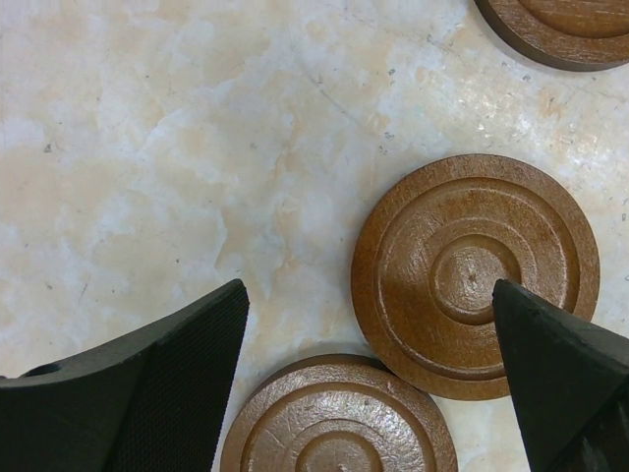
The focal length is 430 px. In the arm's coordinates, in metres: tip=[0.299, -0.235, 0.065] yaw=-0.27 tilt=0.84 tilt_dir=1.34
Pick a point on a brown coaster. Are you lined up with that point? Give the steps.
Brown coaster: at (590, 34)
Where the gripper would land if lowered straight down: (372, 277)
Offset right in the image ≈ 0.092 m
Offset up in the image ≈ 0.104 m
Image right, in the arm's axes = (cos(yaw), sin(yaw)) = (cos(-0.27), sin(-0.27)) = (0.964, -0.267)
Image up, in the arm's axes = (-sin(yaw), cos(yaw)) = (0.267, 0.964)
Move = offset right * image right + offset up * image up = 0.092 * (0.964, -0.267) + 0.104 * (0.267, 0.964) = (0.116, 0.076) m
New position = tip + move = (0.299, -0.235) + (0.116, 0.076) = (0.415, -0.159) m
Length of the move = sqrt(0.116^2 + 0.076^2) = 0.139 m
Lined up (within 0.02 m)? 0.139 >= 0.02, so no
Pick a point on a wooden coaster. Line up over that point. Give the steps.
Wooden coaster: at (477, 223)
Where the gripper would land if lowered straight down: (372, 277)
Offset right in the image ≈ 0.046 m
Offset up in the image ≈ 0.023 m
Image right, in the arm's axes = (cos(yaw), sin(yaw)) = (cos(-0.27), sin(-0.27)) = (0.964, -0.267)
Image up, in the arm's axes = (-sin(yaw), cos(yaw)) = (0.267, 0.964)
Move = offset right * image right + offset up * image up = 0.046 * (0.964, -0.267) + 0.023 * (0.267, 0.964) = (0.050, 0.010) m
New position = tip + move = (0.299, -0.235) + (0.050, 0.010) = (0.349, -0.225) m
Length of the move = sqrt(0.050^2 + 0.010^2) = 0.051 m
Lined up to begin with (within 0.02 m)? 0.051 >= 0.02, so no
